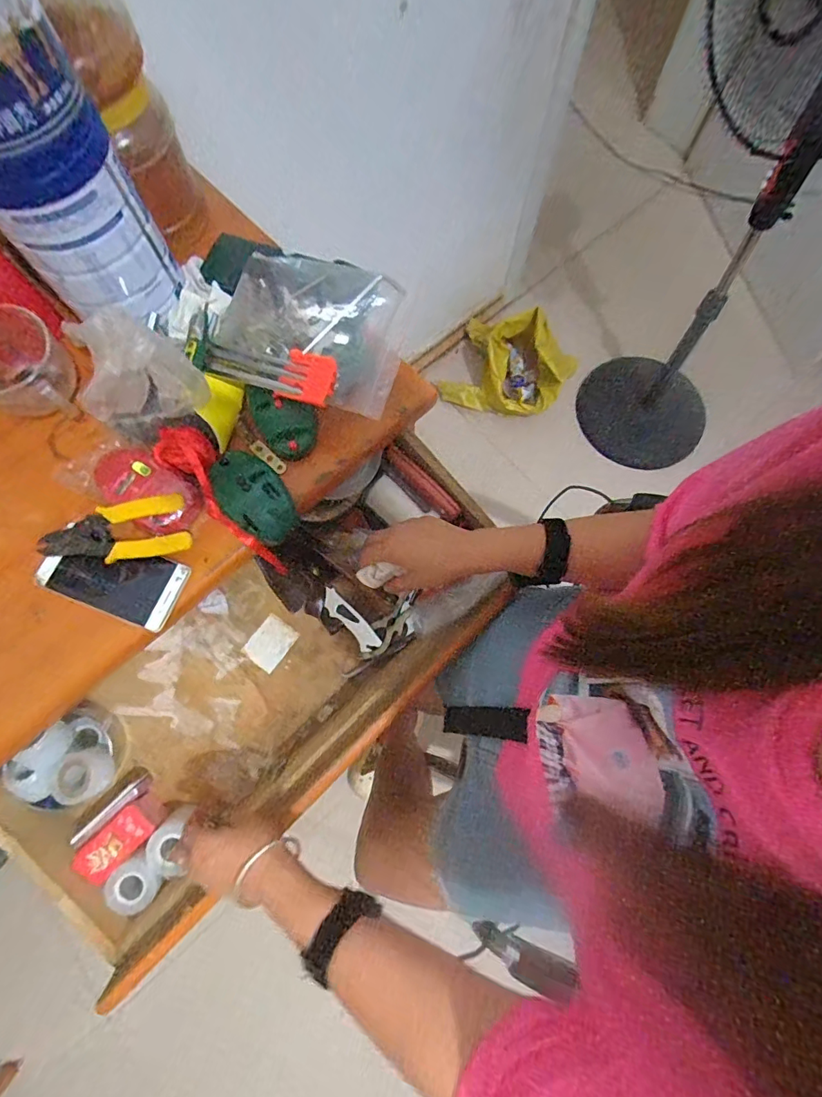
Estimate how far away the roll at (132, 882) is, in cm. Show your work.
Endpoints: (109, 909), (153, 868)
Physical size ≈ 6.8 cm
Size in the image = √((153 - 109)² + (909 - 868)²) = 60 px
Focal length ≈ 480 px
Depth = focal length × physical size / size in the image = 480 × 6.8 / 60 = 54.4 cm
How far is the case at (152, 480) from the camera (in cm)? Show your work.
Endpoints: (98, 460), (194, 522)
Physical size ≈ 11.7 cm
Size in the image = √((194 - 98)² + (522 - 460)²) = 114 px
Depth = focal length × physical size / size in the image = 480 × 11.7 / 114 = 49.3 cm
